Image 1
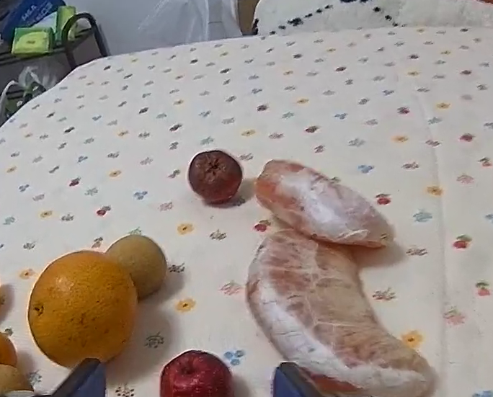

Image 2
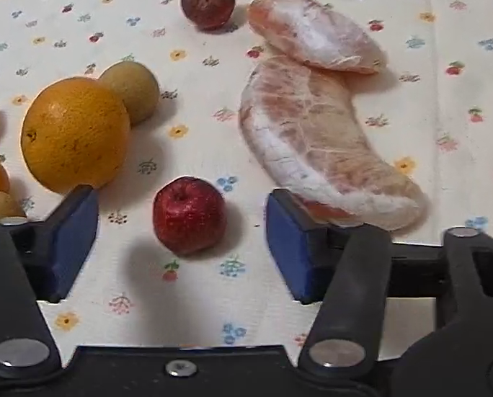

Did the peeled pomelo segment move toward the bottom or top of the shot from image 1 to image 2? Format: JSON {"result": "top"}
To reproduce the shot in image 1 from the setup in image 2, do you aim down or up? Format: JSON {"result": "up"}
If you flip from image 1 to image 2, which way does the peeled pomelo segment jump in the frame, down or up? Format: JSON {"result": "up"}
